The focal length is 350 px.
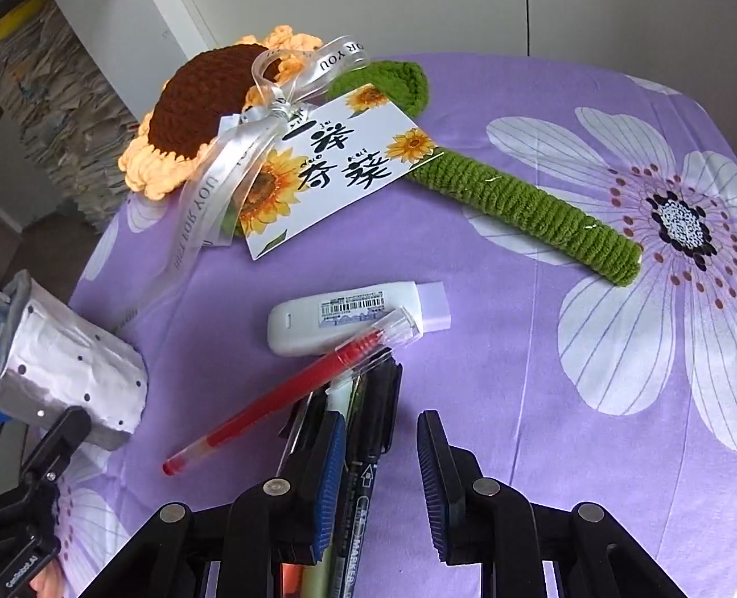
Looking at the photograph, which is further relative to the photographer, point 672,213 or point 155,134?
point 155,134

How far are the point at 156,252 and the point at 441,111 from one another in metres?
0.237

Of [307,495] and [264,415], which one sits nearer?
[307,495]

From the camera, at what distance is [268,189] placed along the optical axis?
0.184 m

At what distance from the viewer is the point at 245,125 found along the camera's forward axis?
0.563 ft

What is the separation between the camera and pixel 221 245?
0.201 m

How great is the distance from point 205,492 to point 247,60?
0.295 meters

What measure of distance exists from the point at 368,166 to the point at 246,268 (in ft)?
0.293

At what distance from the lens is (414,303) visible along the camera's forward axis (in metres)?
0.143

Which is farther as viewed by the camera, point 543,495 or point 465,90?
point 465,90

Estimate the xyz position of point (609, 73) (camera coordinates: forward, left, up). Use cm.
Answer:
(22.7, -22.7, 22.8)

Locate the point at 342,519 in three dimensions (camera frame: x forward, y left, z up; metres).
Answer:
(0.110, 0.010, -0.081)

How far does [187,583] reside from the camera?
0.046 meters

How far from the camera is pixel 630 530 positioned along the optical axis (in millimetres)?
85

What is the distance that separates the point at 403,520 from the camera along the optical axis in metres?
0.113

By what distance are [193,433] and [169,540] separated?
0.112 meters

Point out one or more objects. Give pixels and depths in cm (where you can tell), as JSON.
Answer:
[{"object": "black marker", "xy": [358, 505], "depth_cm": 11.3}, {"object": "red pen", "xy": [284, 397], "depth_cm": 13.6}, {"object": "correction tape", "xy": [352, 317], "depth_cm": 14.3}, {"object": "pen holder", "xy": [68, 374]}]

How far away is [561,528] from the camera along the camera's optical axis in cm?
5.8
